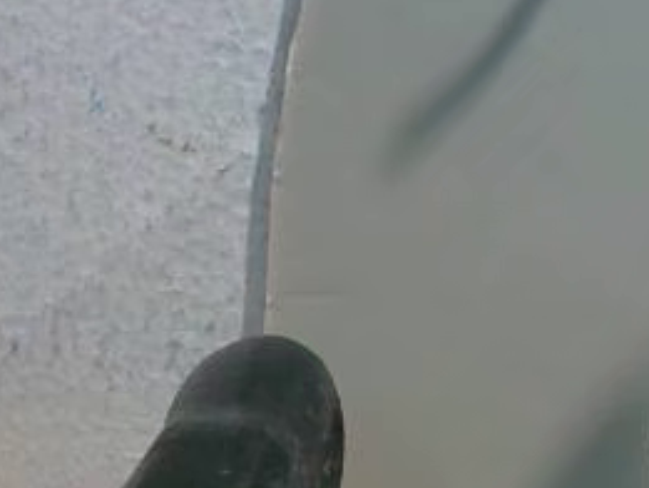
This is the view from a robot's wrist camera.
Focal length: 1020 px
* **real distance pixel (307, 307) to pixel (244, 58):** 44 millimeters
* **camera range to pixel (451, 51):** 168 millimeters
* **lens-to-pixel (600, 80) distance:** 165 millimeters
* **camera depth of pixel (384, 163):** 174 millimeters
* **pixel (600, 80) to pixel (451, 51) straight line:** 25 millimeters
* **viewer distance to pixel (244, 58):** 174 millimeters
